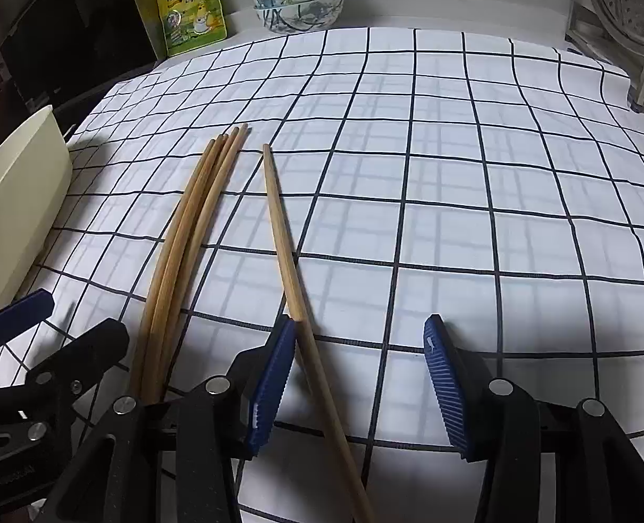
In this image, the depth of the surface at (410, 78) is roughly 24 centimeters.
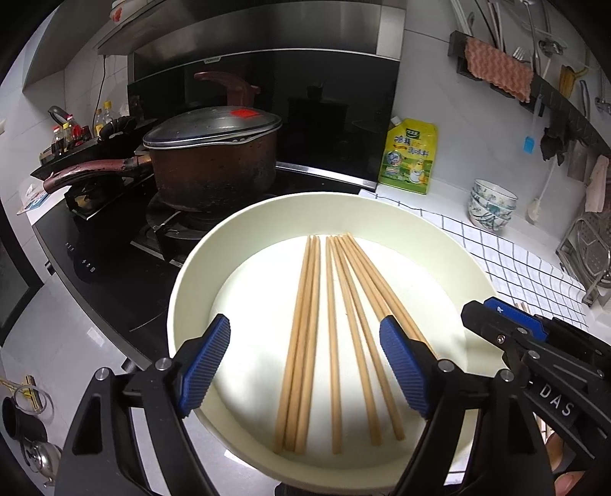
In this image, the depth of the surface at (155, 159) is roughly 22 centimeters.
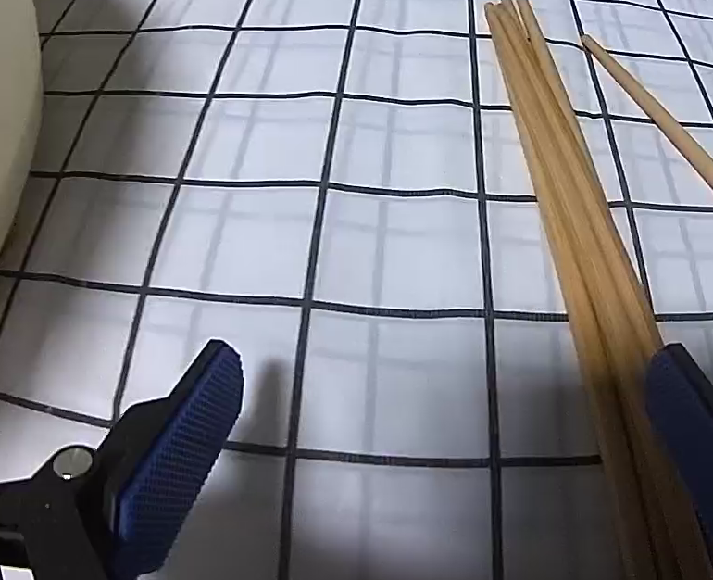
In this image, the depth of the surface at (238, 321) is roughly 15 centimeters.
